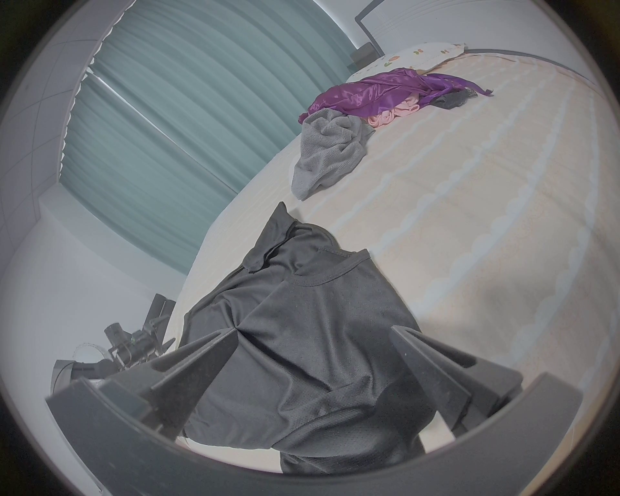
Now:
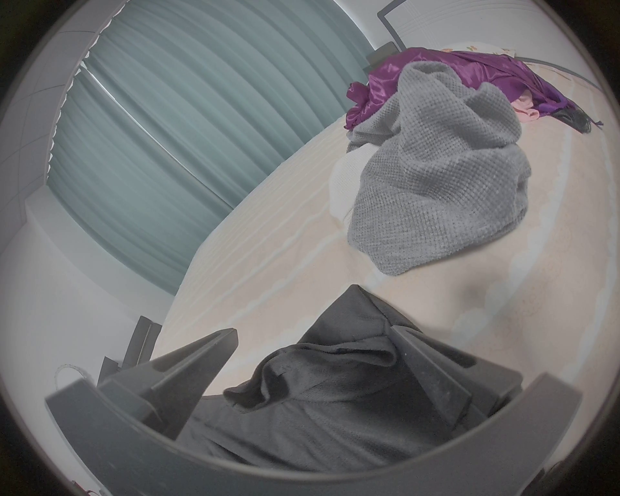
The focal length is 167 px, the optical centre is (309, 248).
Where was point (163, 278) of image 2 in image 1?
[175, 259]
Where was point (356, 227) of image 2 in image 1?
[292, 185]
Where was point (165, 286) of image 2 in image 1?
[178, 266]
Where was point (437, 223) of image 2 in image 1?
[307, 178]
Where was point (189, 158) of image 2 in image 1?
[198, 151]
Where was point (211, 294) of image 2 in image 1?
[228, 241]
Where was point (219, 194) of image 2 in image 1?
[225, 180]
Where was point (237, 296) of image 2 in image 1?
[245, 232]
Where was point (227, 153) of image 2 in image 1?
[231, 145]
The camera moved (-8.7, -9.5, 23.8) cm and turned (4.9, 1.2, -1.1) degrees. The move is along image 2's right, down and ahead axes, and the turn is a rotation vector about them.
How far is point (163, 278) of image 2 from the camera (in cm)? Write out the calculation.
Match in image 1: (175, 259)
Lens distortion: too large to triangulate
Estimated depth ≈ 165.5 cm
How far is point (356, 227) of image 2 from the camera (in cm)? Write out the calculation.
Match in image 1: (292, 185)
Lens distortion: small
With the camera's turn undone = (292, 185) rotated by (-4.9, -1.2, 1.1) degrees = (290, 200)
Parallax in x = 290 - 356 = -66 px
Pixels from centre = 290 - 309 = -19 px
Depth = (focal length × move right - pixels from centre × move ahead) / parallax = (167 × (-8.7) - (-19) × 23.8) / (-66) = (-1452.9 - (-452.2)) / (-66) = -1000.7 / (-66) = 15.2 cm
